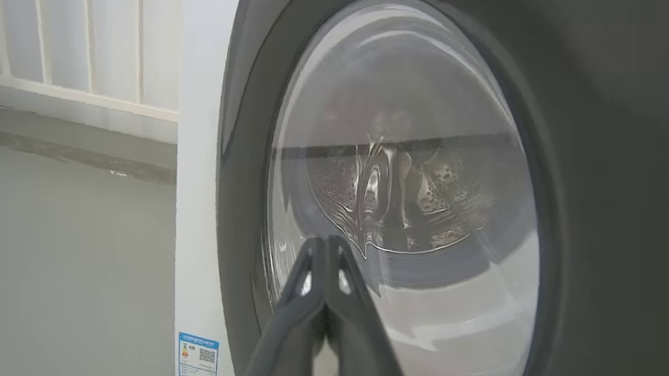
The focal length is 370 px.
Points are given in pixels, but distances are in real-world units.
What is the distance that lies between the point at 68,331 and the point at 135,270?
231 mm

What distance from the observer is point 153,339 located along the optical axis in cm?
72.1

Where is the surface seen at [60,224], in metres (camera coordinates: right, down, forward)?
(-0.825, 0.110, 1.054)

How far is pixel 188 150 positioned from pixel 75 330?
54.3cm

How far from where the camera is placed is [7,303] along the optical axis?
2.409 feet

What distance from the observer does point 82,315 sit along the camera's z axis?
0.75 meters

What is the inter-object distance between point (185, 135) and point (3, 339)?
24.12 inches

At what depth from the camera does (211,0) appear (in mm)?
406

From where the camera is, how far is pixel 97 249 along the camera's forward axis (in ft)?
3.19

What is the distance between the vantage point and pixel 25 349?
639 mm

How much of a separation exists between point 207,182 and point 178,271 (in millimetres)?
162

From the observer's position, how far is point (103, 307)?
0.78 metres

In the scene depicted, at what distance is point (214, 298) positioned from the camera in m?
0.54

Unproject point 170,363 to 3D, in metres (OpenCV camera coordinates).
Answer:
(-0.319, 0.346, 0.674)

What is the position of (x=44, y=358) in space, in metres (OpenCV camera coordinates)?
(-0.547, 0.320, 0.631)

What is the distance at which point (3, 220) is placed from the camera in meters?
1.01

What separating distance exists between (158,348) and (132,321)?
0.352ft
